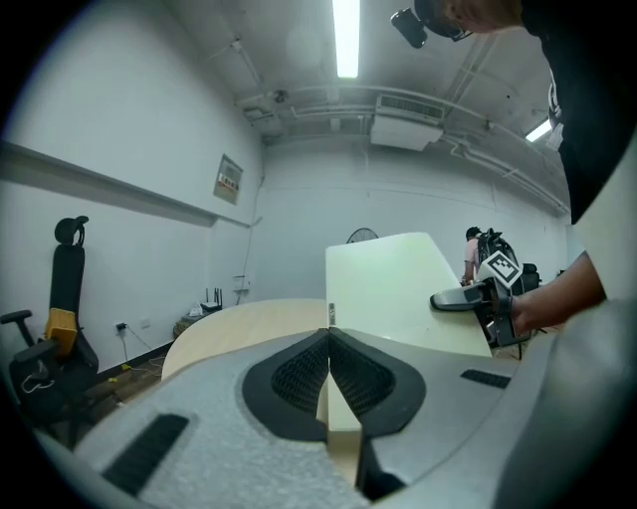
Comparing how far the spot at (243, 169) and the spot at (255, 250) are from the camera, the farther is the spot at (255, 250).
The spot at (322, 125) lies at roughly 2.05m from the camera.
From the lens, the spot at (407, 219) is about 2.11m away.
